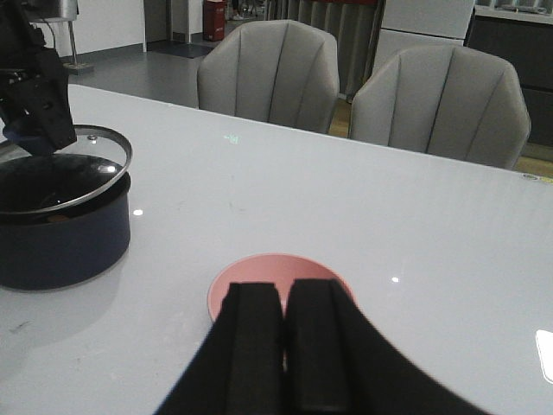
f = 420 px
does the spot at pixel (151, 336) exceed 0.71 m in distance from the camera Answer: no
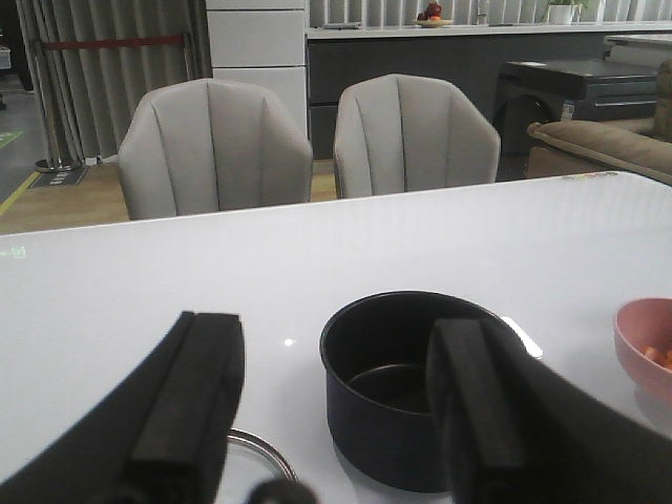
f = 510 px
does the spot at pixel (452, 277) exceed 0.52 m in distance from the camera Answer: yes
